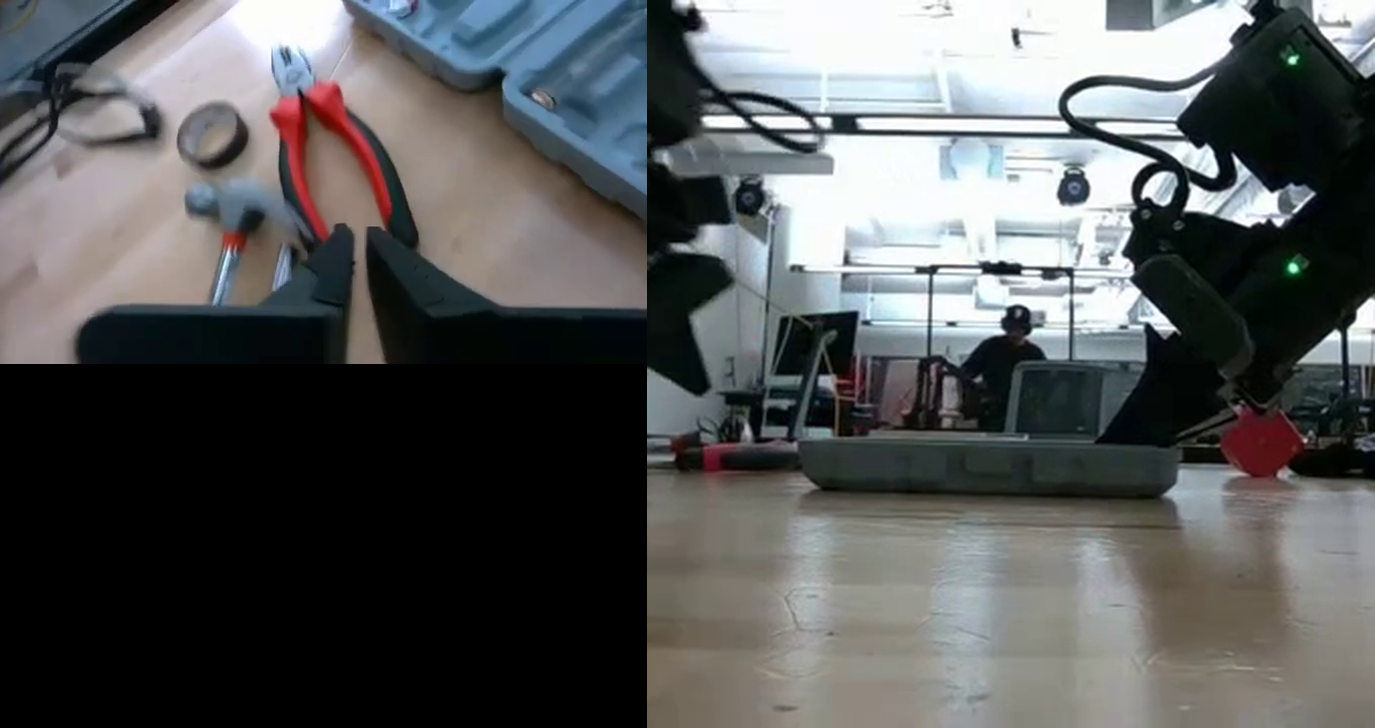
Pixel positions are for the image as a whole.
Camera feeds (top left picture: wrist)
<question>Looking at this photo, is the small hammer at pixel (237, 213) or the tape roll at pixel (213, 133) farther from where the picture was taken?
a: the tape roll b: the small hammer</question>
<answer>a</answer>
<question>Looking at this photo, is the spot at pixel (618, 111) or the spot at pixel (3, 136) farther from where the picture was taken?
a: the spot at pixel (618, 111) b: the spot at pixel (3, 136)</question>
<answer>b</answer>
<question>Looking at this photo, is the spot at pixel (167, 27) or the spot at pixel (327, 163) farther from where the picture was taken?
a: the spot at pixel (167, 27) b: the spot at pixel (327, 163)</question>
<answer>a</answer>
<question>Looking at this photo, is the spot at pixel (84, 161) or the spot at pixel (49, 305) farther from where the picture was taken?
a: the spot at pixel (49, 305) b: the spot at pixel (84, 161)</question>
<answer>b</answer>
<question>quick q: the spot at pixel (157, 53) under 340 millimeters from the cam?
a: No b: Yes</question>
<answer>b</answer>
